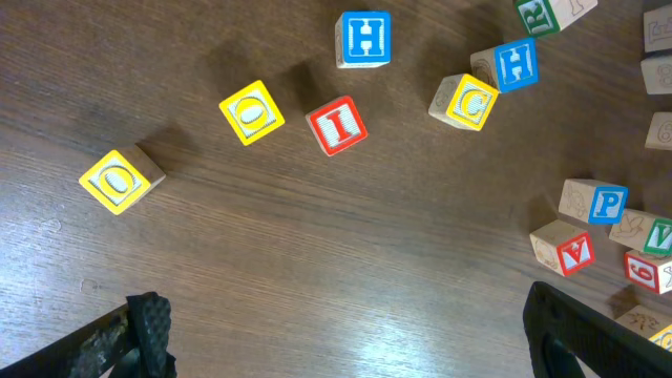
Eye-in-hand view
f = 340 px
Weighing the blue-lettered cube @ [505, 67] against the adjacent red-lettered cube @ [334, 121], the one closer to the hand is the adjacent red-lettered cube.
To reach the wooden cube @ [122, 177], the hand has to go left.
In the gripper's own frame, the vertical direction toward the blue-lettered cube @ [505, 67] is up.
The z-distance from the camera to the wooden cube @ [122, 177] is 21 centimeters.
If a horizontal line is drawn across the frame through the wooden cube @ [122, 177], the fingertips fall below it.
